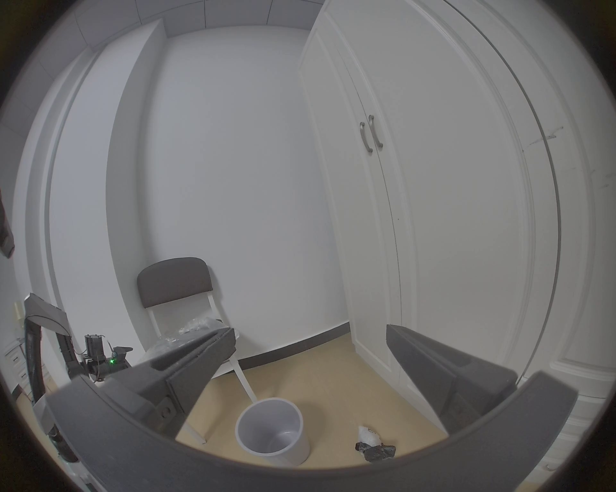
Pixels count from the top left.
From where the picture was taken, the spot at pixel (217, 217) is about 83.8 cm away.
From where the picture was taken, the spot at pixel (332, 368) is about 82.8 cm away.
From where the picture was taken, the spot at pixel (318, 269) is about 104.5 cm away.
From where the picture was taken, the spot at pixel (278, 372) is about 86.0 cm away.
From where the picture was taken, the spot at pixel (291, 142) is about 94.7 cm away.
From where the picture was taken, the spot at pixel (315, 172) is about 100.7 cm away.
